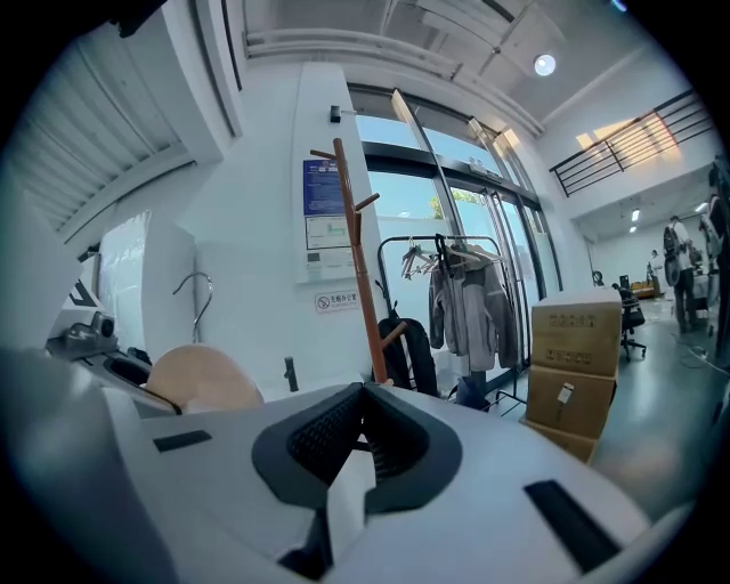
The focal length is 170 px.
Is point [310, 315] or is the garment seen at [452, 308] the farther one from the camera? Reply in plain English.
I'd go with the garment seen at [452, 308].
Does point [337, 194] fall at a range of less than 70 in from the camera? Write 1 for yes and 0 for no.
1
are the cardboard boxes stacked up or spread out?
stacked up
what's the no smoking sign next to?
it's on the wall next to the wooden coat stand.
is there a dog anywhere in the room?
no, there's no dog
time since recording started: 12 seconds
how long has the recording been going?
12 seconds
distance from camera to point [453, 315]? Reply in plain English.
Estimated at 44.3 in.
